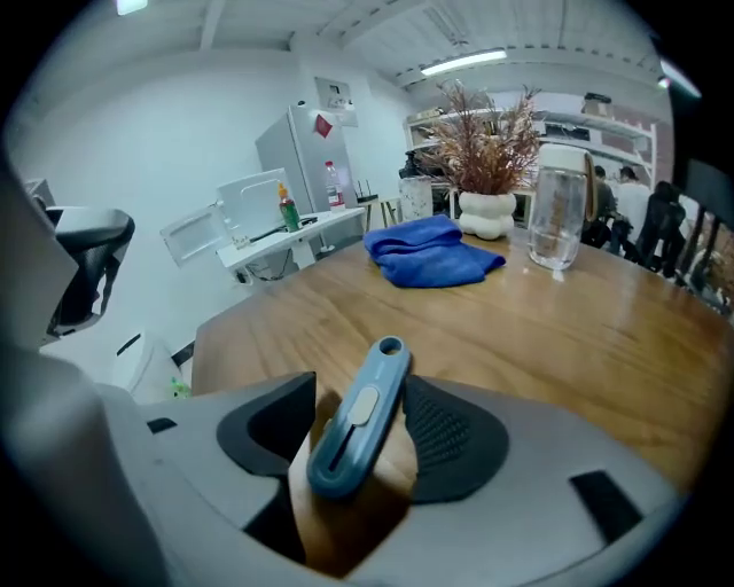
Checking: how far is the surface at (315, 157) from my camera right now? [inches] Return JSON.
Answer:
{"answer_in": 41.5}
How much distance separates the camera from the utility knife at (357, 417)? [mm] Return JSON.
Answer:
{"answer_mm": 84}
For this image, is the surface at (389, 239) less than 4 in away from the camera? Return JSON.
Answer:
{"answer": false}
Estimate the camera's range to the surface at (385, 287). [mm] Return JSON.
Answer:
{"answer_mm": 218}
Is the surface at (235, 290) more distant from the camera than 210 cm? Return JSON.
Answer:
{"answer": false}
